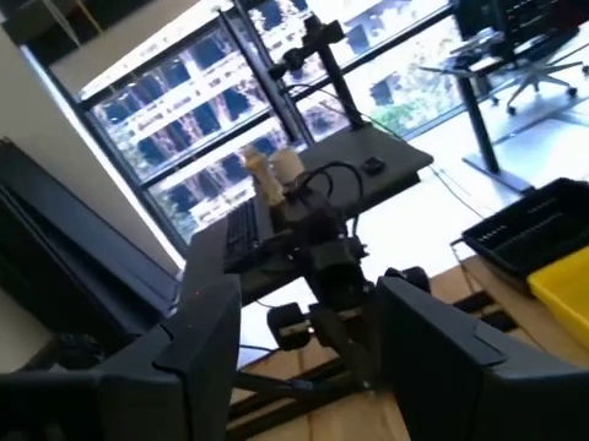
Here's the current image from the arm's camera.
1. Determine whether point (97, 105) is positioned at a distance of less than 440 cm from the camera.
Yes.
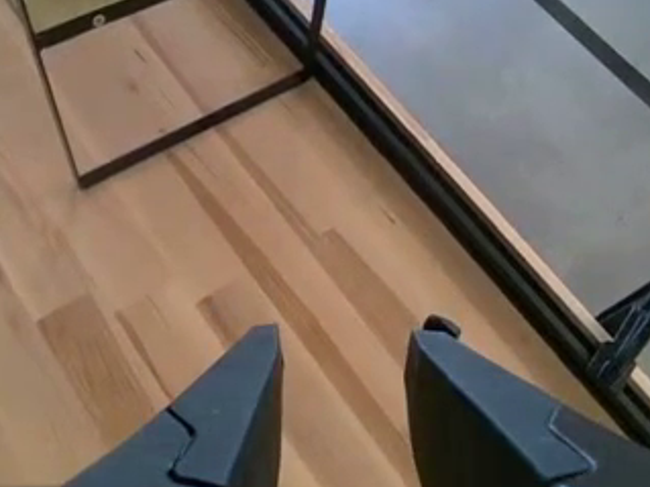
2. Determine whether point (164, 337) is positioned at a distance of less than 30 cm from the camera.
No.
